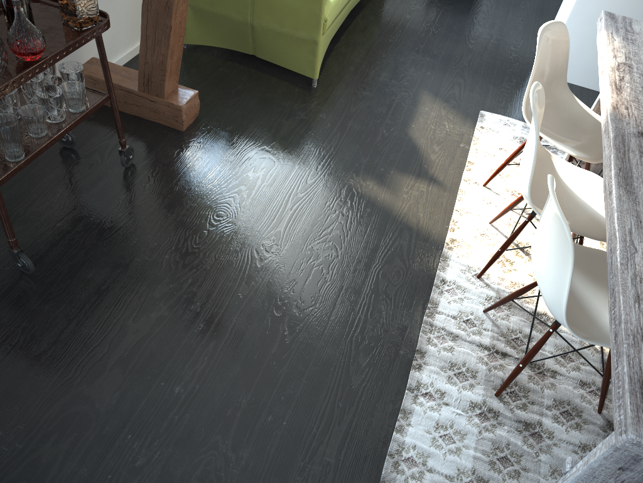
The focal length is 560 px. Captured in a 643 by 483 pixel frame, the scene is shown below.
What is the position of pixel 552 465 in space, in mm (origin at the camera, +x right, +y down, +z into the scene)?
(782, 754, 1881)

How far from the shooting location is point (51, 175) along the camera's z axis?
2518mm

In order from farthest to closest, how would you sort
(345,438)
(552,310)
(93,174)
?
(93,174), (345,438), (552,310)

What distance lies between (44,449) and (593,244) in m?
2.47

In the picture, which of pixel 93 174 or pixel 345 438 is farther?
pixel 93 174

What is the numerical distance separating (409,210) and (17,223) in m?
1.72

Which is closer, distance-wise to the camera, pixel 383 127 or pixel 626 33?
pixel 626 33

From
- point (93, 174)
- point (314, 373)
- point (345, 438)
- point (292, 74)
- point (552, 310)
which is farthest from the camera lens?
point (292, 74)

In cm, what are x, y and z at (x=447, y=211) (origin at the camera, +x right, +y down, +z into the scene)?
(62, -15, 274)

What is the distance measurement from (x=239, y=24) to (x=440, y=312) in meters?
2.10

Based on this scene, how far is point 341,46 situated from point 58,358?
276 cm

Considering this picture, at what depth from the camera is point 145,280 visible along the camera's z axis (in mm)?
2186

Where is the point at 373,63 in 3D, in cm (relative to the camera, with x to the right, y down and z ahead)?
(34, -117, 368)

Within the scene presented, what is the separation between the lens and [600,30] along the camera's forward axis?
2.63 meters

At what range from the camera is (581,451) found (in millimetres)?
1928

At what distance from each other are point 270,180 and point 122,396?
1258 millimetres

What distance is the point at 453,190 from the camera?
2.86 meters

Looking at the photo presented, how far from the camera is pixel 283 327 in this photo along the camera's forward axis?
6.96 ft

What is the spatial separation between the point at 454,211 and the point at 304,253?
2.70 feet

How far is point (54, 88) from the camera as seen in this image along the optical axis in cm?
212

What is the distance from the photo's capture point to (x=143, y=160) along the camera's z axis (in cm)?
268

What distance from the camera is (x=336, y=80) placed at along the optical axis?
346cm

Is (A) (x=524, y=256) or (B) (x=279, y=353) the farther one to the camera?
(A) (x=524, y=256)
